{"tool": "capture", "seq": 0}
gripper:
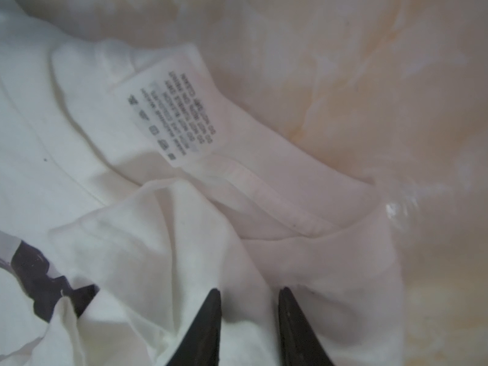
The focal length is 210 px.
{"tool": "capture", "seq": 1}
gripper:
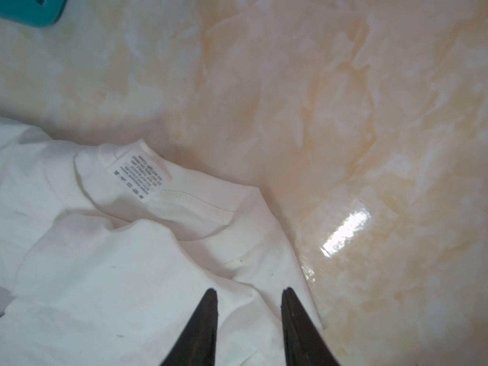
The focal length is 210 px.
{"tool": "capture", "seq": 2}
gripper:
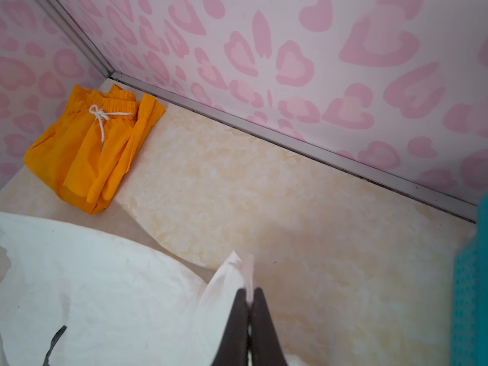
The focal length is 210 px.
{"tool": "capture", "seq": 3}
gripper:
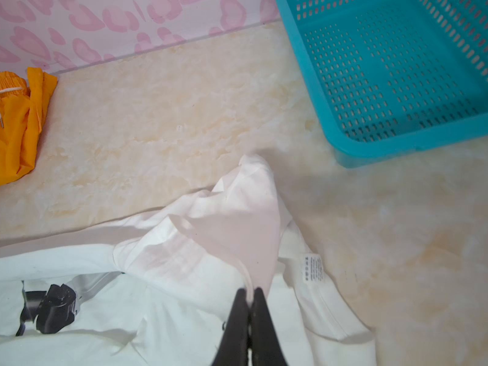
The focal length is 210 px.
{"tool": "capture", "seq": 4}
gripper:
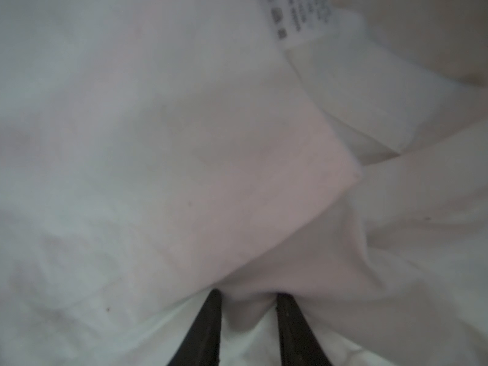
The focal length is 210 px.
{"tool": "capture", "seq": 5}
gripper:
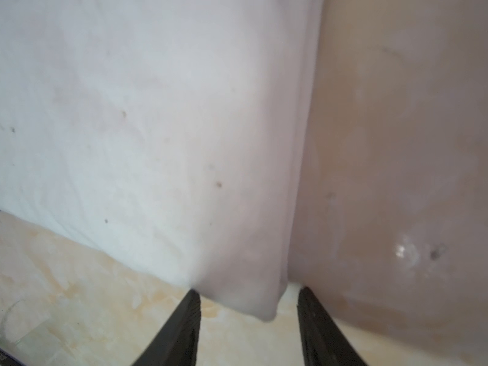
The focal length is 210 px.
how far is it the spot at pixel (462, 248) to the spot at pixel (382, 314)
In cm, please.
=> 3.8 cm
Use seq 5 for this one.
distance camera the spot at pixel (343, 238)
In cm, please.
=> 8.0 cm
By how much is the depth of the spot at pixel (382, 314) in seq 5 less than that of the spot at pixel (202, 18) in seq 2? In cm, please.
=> 21.7 cm
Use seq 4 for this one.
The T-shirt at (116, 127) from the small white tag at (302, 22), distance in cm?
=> 8.1 cm
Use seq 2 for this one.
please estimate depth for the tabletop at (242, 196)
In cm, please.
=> 35.2 cm
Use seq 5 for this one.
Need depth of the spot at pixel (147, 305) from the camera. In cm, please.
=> 14.6 cm
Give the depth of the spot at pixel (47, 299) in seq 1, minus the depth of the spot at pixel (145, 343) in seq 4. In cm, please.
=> 4.6 cm
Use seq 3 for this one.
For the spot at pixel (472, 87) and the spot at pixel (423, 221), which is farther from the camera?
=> the spot at pixel (472, 87)
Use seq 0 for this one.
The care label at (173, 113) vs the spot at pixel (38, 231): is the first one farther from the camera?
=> nope
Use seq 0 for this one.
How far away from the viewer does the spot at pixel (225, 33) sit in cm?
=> 7.8 cm
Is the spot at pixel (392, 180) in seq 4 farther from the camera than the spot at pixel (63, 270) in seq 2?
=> nope
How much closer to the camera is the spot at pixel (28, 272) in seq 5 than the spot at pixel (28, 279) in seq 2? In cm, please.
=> 17.3 cm
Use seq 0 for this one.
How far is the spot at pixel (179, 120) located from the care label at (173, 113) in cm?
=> 0.3 cm
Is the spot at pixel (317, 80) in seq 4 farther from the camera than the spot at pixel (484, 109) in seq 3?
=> nope
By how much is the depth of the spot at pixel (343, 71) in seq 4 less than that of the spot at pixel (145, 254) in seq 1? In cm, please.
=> 5.8 cm
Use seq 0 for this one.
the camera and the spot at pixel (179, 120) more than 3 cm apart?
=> yep
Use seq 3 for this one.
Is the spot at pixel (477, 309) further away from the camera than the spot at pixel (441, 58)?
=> nope
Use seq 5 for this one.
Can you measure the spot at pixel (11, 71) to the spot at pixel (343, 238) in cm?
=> 15.1 cm
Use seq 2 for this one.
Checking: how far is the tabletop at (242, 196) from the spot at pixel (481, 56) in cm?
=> 29.7 cm
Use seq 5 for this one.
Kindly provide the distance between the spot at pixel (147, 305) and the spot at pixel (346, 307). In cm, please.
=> 13.0 cm
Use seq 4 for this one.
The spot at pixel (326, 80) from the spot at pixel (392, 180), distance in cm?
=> 5.0 cm
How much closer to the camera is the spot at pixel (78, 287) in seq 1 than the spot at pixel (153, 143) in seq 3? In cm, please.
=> 22.3 cm
